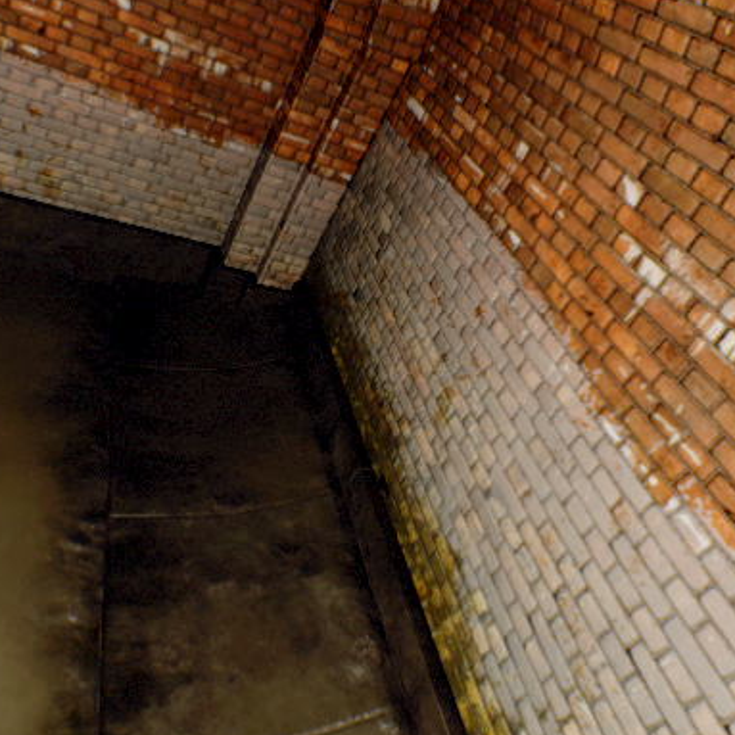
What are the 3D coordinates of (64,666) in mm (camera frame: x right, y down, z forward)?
(-1466, 1413, 3071)

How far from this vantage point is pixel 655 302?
242 centimetres

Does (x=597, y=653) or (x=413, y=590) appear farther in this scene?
(x=413, y=590)

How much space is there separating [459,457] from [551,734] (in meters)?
1.21

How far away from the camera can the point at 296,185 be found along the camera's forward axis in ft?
15.7

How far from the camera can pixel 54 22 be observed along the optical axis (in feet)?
12.2

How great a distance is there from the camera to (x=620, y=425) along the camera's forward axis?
8.28ft

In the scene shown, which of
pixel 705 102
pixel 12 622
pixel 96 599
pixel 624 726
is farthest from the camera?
pixel 96 599

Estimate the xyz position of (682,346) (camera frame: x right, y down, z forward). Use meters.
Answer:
(1.15, -0.09, 2.31)

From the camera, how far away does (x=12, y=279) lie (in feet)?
15.3

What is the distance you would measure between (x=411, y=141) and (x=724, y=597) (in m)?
3.17

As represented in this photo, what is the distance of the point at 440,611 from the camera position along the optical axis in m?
3.32

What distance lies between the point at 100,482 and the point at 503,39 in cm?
355

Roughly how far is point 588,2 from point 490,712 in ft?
10.5

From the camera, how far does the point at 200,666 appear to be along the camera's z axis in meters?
3.23

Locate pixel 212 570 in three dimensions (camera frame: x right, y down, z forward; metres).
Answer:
(-0.89, 1.12, 3.60)

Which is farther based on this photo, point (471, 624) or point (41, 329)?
point (41, 329)

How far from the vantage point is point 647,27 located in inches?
93.3

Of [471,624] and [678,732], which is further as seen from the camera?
[471,624]

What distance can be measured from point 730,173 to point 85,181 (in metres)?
4.30

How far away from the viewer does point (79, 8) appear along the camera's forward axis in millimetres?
3719

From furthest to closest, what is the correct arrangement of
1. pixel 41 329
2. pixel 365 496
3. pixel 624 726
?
pixel 41 329 → pixel 365 496 → pixel 624 726

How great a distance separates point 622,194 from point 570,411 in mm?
947
